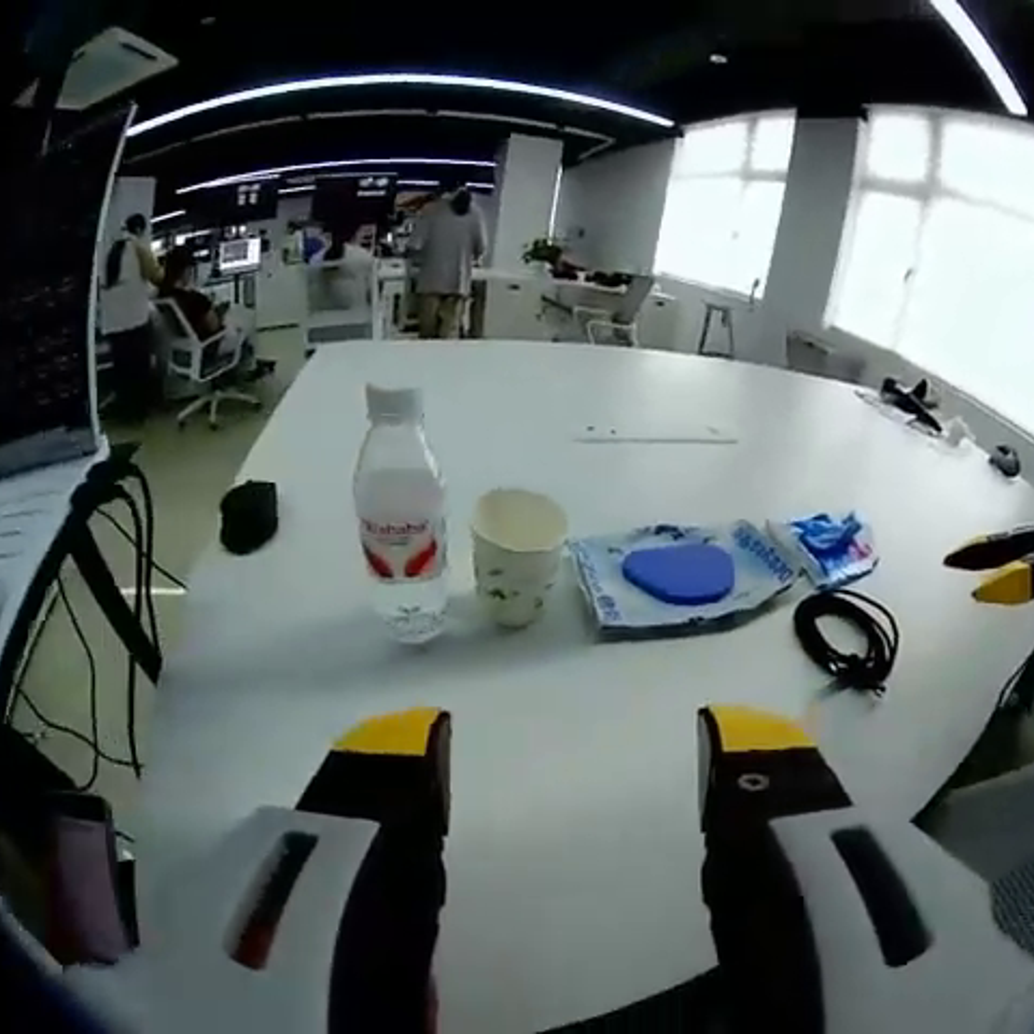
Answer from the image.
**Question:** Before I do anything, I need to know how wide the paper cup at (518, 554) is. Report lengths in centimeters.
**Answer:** 5.8 centimeters.

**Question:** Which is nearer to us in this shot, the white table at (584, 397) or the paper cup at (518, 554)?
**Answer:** The paper cup.

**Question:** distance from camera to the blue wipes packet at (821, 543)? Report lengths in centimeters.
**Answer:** 44.8 centimeters.

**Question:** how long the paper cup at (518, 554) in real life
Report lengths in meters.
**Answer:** 0.099 meters.

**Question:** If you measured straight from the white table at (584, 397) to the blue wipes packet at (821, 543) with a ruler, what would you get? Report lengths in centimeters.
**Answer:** 48.2 centimeters.

